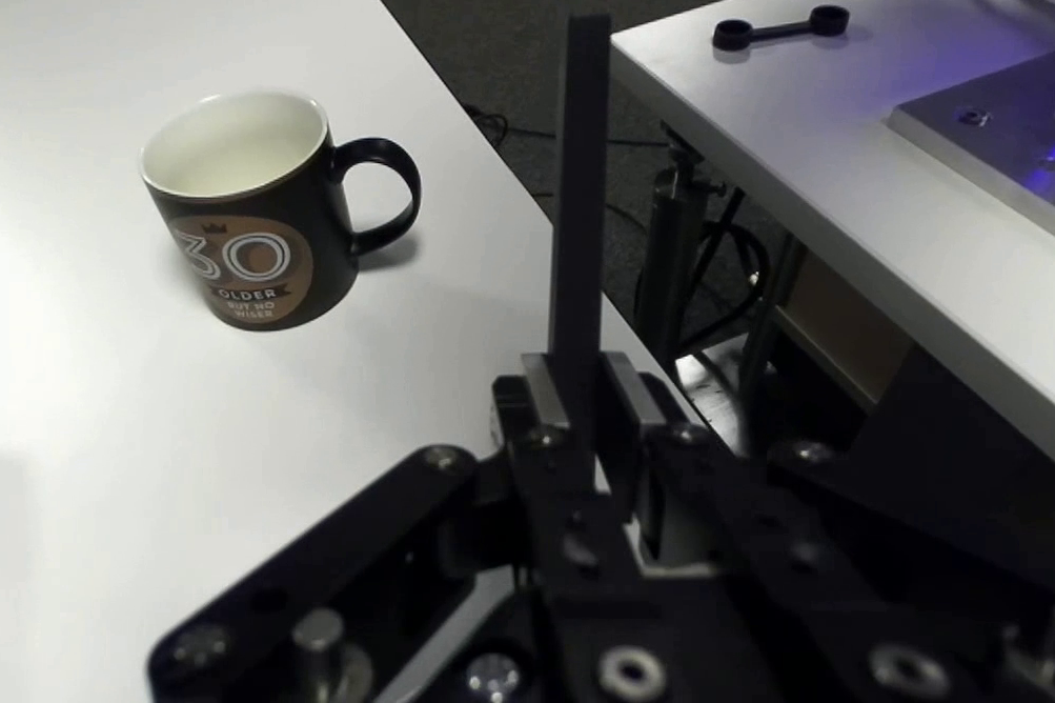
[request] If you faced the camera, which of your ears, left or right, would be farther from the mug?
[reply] Left.
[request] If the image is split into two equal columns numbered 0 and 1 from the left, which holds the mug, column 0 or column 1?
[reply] Column 0.
